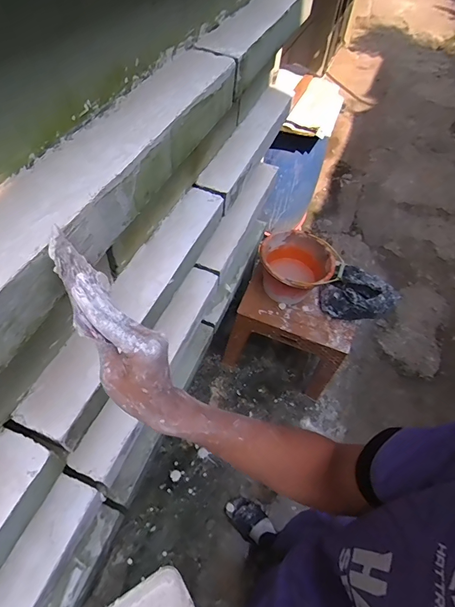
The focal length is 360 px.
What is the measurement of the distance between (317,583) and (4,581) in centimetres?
55.0

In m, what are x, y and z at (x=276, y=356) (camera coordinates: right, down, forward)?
(0.244, 0.263, 1.774)

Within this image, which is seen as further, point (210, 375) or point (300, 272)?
point (210, 375)

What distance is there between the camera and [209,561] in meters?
1.296

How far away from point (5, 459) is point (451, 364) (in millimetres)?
1919

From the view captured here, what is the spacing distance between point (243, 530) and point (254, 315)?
2.626 ft

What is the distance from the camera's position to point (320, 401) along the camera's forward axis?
66.74 inches

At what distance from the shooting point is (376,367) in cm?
177.2

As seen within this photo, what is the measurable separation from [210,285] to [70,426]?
605mm

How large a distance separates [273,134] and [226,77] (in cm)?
53.7

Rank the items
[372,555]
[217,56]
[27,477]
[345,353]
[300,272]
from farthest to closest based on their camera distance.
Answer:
[300,272], [345,353], [217,56], [27,477], [372,555]

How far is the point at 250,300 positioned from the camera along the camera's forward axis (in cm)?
143.3

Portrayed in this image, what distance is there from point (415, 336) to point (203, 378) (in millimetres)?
1130

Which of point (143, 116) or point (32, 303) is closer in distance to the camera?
point (32, 303)

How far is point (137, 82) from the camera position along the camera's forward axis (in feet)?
1.675

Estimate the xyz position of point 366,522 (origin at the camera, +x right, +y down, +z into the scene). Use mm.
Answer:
(136, 213, 350)

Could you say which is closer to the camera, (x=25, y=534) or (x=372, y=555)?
(x=372, y=555)

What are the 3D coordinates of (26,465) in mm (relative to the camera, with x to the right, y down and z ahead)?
(-265, 213, 470)

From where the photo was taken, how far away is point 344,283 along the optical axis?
1400 mm

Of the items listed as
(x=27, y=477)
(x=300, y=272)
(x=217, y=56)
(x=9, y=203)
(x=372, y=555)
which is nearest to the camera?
(x=372, y=555)

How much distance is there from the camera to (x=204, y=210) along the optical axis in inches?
32.03

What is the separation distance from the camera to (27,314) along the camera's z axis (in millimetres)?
335

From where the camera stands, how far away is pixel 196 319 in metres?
0.995
